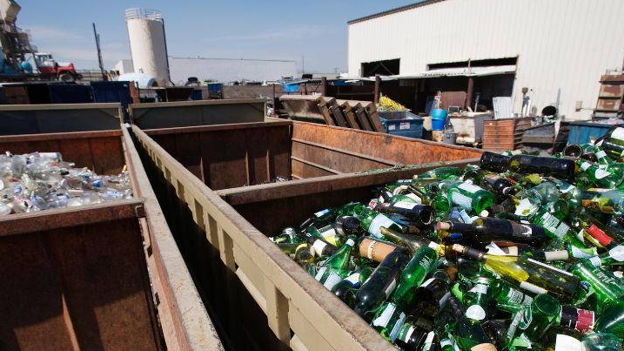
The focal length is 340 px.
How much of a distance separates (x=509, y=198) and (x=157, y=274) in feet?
9.04

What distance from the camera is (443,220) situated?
95.3 inches

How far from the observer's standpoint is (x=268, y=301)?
172 cm

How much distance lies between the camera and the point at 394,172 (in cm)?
356

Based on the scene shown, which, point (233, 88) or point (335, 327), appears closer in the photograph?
point (335, 327)

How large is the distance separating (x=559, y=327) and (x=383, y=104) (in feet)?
52.8

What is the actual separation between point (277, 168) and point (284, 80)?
35.6 metres

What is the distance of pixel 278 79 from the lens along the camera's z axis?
6942 centimetres

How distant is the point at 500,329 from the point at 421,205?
3.74ft

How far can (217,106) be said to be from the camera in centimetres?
776

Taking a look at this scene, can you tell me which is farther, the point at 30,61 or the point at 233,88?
the point at 30,61

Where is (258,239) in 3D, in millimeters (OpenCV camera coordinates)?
(-289, 346, 1813)

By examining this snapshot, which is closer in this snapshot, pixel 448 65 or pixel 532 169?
pixel 532 169

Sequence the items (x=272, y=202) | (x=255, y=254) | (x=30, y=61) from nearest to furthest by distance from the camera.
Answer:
1. (x=255, y=254)
2. (x=272, y=202)
3. (x=30, y=61)

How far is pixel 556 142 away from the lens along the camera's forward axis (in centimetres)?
1036

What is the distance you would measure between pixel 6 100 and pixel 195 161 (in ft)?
47.7

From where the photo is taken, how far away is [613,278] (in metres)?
1.77

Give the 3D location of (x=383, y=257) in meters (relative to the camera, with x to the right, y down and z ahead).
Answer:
(0.46, 0.53, 2.15)

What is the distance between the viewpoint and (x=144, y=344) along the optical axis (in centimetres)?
247

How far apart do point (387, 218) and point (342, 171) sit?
12.0 feet

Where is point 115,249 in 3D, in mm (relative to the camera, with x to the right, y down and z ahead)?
(-1340, 511, 2318)

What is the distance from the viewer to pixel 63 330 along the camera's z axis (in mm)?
2261

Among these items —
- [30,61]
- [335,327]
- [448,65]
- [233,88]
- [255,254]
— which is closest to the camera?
[335,327]
